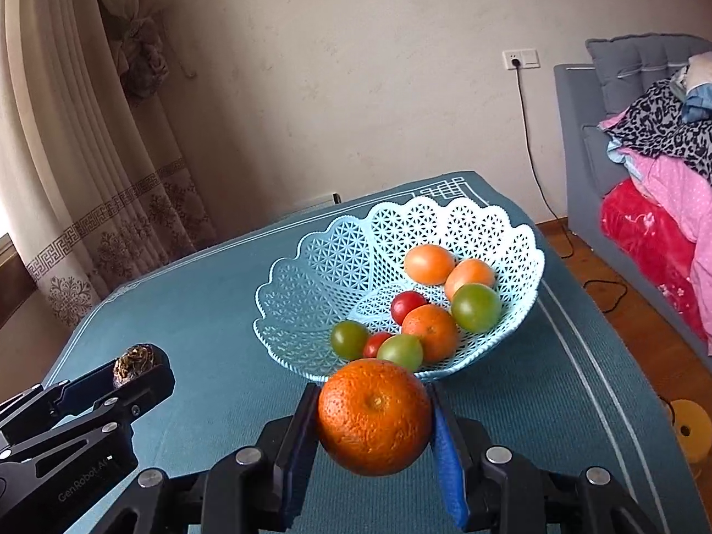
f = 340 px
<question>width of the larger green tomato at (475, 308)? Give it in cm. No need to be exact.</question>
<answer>3</answer>
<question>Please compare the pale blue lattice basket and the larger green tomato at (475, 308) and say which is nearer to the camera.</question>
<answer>larger green tomato</answer>
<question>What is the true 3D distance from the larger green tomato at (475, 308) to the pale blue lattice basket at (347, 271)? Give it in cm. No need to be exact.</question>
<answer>15</answer>
